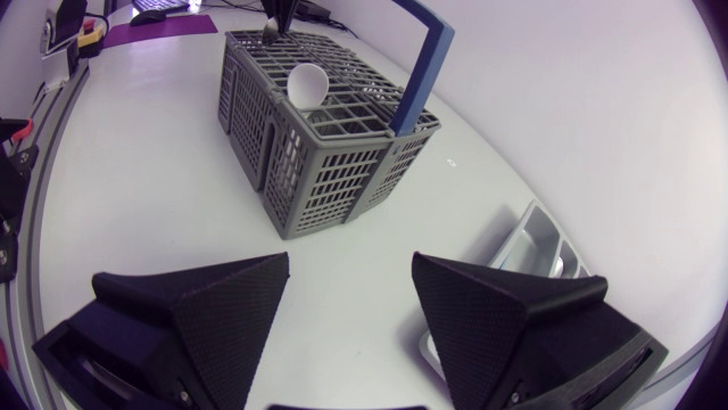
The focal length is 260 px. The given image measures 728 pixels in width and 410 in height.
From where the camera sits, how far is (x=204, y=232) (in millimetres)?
200

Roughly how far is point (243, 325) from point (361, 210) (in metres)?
0.202

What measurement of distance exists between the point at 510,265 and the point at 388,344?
0.241m

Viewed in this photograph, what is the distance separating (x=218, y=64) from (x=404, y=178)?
401 mm

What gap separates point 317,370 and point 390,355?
0.065 meters

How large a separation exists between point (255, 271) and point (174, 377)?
4.5 centimetres

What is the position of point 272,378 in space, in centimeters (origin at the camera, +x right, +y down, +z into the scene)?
(-5.8, 13.4, 14.4)

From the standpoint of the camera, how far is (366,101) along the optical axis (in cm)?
19.7

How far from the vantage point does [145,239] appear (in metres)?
0.169

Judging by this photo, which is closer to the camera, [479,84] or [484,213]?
[484,213]

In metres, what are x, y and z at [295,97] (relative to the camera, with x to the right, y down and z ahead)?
(-0.039, -0.063, 0.160)

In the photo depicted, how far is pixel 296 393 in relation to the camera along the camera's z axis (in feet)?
0.468

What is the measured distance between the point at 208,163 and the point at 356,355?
0.240 metres

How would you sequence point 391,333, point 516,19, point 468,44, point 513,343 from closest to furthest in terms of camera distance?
point 513,343 → point 391,333 → point 516,19 → point 468,44

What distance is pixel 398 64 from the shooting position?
806mm

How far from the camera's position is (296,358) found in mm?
162

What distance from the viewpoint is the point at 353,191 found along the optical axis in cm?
22.0

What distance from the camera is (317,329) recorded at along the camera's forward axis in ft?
0.605

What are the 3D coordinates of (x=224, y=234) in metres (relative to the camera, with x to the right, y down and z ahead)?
(-0.114, 0.037, 0.208)

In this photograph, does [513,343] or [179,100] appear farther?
[179,100]

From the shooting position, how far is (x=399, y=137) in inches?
7.27

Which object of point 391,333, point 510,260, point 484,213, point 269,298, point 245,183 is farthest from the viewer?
point 484,213

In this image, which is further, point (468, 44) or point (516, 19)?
point (468, 44)
